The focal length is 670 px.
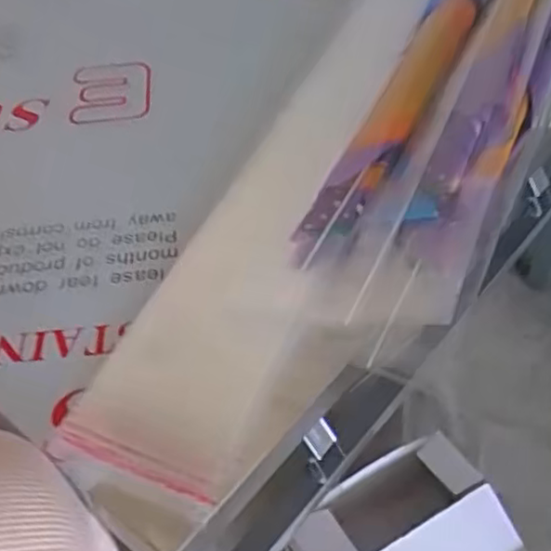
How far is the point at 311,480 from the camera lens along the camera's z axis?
22.70 inches

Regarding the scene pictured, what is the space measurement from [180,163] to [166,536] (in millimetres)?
736

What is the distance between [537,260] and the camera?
99.8cm

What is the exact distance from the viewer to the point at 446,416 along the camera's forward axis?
0.875 metres

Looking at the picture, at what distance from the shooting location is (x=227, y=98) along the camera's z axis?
33.71 inches

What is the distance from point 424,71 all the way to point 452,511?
436 mm

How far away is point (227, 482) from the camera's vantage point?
0.341 metres

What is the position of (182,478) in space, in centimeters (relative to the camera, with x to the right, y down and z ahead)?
(-4.9, 10.6, 34.4)

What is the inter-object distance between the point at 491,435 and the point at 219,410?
600mm

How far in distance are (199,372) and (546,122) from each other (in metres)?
0.340

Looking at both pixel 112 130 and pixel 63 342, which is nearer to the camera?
pixel 63 342

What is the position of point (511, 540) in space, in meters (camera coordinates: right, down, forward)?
(0.243, 0.275, 0.707)

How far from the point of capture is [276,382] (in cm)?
38.0

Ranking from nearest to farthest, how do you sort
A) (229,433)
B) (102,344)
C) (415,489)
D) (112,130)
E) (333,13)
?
(229,433)
(102,344)
(333,13)
(415,489)
(112,130)

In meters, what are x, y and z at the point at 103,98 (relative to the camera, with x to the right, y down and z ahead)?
(-0.158, -0.161, 0.610)

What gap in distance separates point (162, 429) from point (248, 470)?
5.4cm

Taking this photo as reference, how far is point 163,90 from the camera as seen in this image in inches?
34.79

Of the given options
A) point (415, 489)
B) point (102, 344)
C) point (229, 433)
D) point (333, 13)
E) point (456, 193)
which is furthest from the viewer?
point (415, 489)

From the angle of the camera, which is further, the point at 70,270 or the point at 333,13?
the point at 333,13

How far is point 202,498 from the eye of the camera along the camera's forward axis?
1.103 ft

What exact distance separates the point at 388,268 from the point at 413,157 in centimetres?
9.7

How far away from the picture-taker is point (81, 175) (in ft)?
3.507

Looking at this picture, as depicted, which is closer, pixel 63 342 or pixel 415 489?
pixel 63 342
